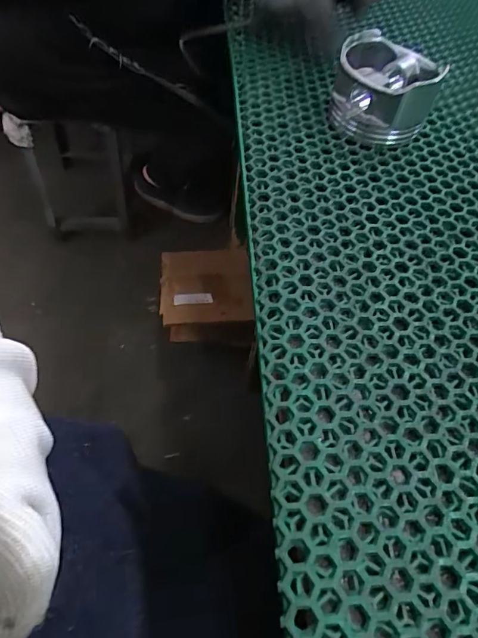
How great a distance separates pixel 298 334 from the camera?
0.776 ft

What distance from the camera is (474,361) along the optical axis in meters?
0.24

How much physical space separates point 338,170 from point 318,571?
9.88 inches

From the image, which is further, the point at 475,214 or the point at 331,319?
the point at 475,214

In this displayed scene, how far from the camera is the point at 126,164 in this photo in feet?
3.66

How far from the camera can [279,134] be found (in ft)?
1.07

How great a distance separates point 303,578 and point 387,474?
5.8 cm

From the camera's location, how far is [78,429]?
38.7cm

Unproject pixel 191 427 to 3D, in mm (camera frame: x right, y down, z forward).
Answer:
(-114, 258, 1032)

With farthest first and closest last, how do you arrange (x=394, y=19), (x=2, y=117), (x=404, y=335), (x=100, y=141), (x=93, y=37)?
(x=100, y=141) > (x=2, y=117) > (x=93, y=37) > (x=394, y=19) > (x=404, y=335)

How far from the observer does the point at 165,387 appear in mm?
1020

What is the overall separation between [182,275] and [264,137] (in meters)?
0.70

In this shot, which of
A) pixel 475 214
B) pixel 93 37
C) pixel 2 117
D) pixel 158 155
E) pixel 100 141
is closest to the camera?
pixel 475 214

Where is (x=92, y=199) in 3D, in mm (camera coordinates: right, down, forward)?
(-452, -368, 1337)

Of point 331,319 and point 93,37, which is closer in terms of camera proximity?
point 331,319

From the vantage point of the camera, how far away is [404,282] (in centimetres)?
26.2

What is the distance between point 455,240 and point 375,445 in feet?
0.50

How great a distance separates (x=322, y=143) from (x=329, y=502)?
0.825 ft

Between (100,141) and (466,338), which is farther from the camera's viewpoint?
(100,141)

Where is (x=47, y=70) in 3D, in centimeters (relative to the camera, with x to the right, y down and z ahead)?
(-31.7, -41.3, 72.0)

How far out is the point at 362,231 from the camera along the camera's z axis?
281mm

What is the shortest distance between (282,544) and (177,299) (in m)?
0.75

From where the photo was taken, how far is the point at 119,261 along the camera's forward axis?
1.16m
